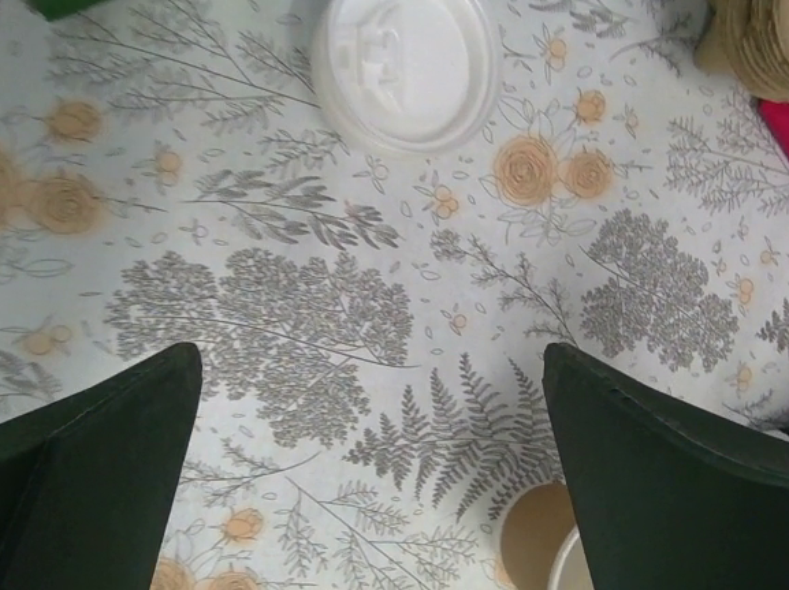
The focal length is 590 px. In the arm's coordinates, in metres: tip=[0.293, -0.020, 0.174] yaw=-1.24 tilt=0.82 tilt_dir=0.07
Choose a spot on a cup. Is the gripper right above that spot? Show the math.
Cup: at (532, 541)
Where the gripper would land: (291, 282)
Offset right in the image ≈ 0.117 m
Offset up in the image ≈ -0.133 m
Image right, in the arm's axes = (cos(yaw), sin(yaw)) = (cos(-1.24), sin(-1.24)) = (0.325, -0.946)
Image up, in the arm's axes = (-sin(yaw), cos(yaw)) = (0.946, 0.325)
Move = offset right × image right + offset up × image up = 0.117 × (0.325, -0.946) + (-0.133) × (0.946, 0.325) = (-0.088, -0.154) m
New position = tip + move = (0.293, -0.020) + (-0.088, -0.154) = (0.205, -0.174) m
Distance to move = √((-0.088)² + (-0.154)²) = 0.177 m
Lined up (within 0.02 m)? 0.177 ≥ 0.02, so no
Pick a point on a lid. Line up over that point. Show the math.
Lid: at (406, 51)
Where the gripper would land: (291, 282)
Offset right in the image ≈ 0.048 m
Offset up in the image ≈ 0.112 m
Image right, in the arm's axes = (cos(yaw), sin(yaw)) = (cos(-1.24), sin(-1.24)) = (0.325, -0.946)
Image up, in the arm's axes = (-sin(yaw), cos(yaw)) = (0.946, 0.325)
Move = offset right × image right + offset up × image up = 0.048 × (0.325, -0.946) + 0.112 × (0.946, 0.325) = (0.122, -0.009) m
New position = tip + move = (0.293, -0.020) + (0.122, -0.009) = (0.415, -0.029) m
Distance to move = √(0.122² + (-0.009)²) = 0.122 m
Lined up before the move (within 0.02 m)? 0.122 ≥ 0.02, so no
